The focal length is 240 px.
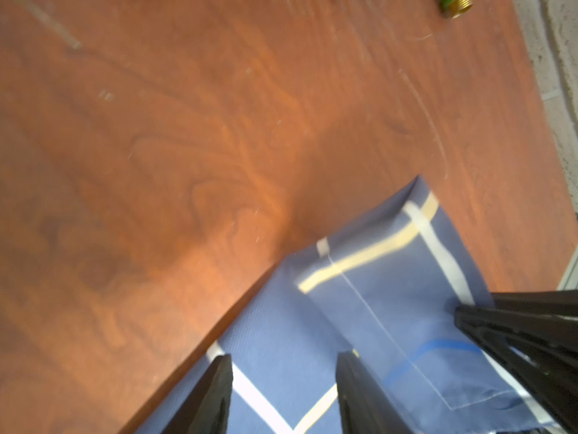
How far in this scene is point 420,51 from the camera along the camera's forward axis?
251 millimetres

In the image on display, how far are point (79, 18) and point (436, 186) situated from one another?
12.08 inches

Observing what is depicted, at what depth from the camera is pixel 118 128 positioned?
0.142m

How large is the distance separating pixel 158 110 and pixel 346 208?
152 mm

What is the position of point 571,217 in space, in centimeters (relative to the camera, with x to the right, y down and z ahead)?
(47.4, 0.1, 40.6)

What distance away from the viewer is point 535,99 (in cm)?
36.1

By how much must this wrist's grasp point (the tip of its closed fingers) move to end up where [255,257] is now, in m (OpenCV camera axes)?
(-0.024, -0.023, 0.079)

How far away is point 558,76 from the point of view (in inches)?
14.72

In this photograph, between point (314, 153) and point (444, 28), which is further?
point (444, 28)

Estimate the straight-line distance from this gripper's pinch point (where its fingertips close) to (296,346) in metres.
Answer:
0.093

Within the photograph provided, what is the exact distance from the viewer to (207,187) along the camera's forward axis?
162mm

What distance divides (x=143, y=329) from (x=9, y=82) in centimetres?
14.1

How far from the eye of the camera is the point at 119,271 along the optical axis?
141mm

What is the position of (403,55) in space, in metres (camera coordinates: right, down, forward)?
(0.113, -0.149, 0.240)

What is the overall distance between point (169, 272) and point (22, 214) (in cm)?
7.6

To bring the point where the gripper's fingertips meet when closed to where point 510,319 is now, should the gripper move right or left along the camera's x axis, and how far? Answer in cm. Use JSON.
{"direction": "right", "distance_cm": 13.6}

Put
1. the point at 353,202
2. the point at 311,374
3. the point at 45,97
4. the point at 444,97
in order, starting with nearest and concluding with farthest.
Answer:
the point at 45,97 < the point at 311,374 < the point at 353,202 < the point at 444,97

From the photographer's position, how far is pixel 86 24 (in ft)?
0.449

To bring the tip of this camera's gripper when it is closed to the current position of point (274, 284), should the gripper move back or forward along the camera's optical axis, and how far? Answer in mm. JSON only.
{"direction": "forward", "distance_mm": 81}

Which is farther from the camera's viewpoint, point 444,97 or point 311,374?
point 444,97

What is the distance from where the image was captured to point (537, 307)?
0.150 m

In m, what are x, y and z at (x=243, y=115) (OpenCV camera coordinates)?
(-0.032, -0.067, 0.172)

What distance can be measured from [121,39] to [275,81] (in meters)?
0.097

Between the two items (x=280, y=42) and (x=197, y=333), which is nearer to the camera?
(x=197, y=333)

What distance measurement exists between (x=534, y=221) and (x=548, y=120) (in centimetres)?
16.9

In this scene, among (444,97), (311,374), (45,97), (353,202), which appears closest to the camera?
(45,97)

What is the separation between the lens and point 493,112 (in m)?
0.307
